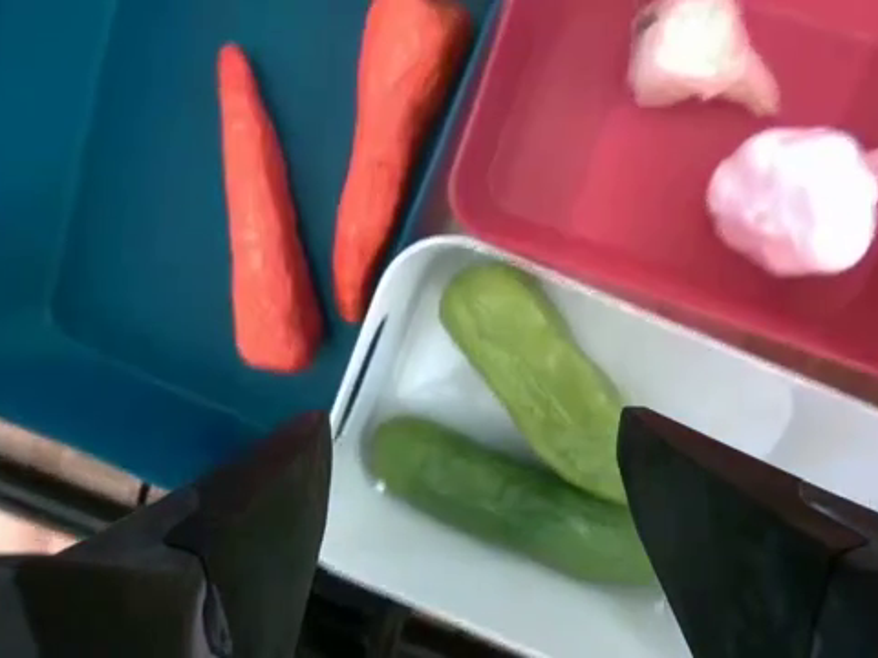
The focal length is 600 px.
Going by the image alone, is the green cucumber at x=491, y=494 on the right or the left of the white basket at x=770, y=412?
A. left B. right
A.
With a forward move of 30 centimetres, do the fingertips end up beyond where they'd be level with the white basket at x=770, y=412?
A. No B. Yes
B.
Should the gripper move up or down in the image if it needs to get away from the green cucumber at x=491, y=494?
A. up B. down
A.
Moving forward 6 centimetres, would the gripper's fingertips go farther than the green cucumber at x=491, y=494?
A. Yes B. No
B.
